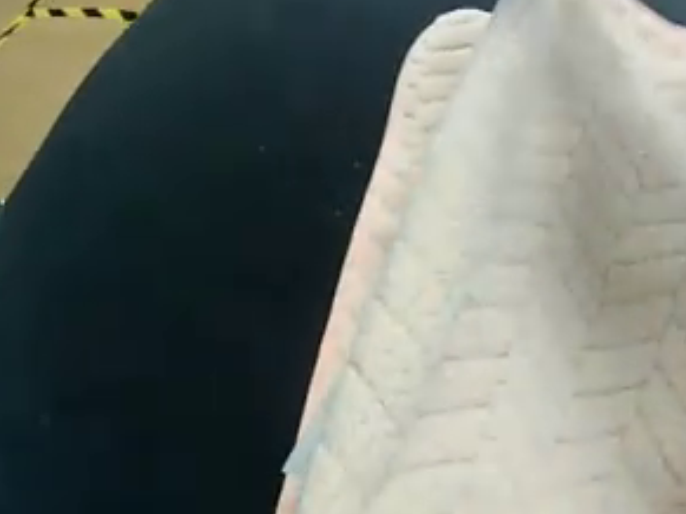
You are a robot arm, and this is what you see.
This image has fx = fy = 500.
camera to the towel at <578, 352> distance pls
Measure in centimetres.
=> 15 cm
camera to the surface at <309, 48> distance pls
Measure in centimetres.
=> 24 cm
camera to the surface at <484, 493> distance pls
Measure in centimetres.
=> 13 cm
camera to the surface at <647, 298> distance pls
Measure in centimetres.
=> 15 cm
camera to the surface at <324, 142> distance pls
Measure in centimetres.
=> 22 cm
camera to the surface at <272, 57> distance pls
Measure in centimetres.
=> 24 cm
